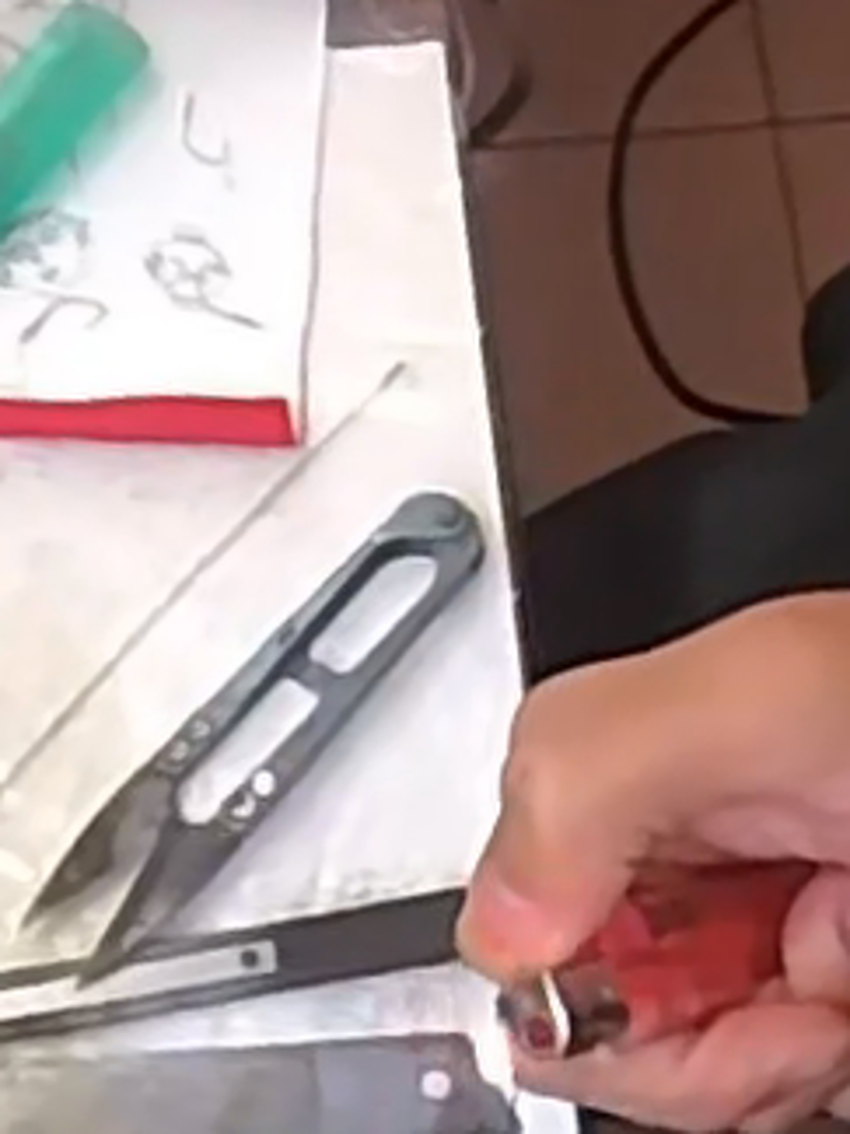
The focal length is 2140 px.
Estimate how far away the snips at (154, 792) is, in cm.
37.5
